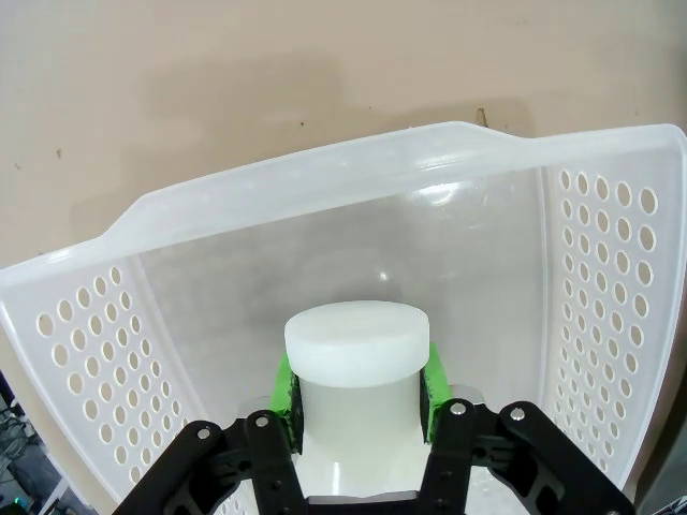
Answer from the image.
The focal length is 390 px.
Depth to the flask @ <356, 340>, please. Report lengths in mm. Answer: Close to 120 millimetres.
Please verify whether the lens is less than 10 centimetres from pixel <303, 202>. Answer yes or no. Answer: Yes.
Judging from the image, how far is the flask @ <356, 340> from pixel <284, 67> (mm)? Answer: I'd say 106 millimetres.
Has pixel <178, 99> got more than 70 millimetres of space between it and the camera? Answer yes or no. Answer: Yes.
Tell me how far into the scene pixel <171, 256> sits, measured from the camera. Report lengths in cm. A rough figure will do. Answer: It's 16 centimetres away.
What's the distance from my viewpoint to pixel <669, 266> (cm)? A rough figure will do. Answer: The depth is 9 centimetres.
